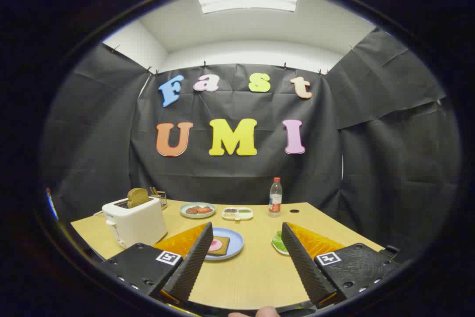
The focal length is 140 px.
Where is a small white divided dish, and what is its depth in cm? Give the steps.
Pixel: (237, 213)
Endpoints: (221, 214), (253, 214)
Apparent size = 253 - 221 = 32 px
Actual size: about 16.3 cm
Depth = focal length * actual size / apparent size = 140 * 16.3 / 32 = 71.3 cm
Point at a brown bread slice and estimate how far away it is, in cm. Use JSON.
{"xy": [137, 197], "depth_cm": 31.1}
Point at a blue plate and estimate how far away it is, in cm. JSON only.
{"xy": [235, 247], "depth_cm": 36.1}
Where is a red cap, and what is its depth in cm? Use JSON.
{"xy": [277, 180], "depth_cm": 67.0}
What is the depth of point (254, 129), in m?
1.048
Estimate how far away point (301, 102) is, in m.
1.052
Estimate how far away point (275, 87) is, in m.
1.054
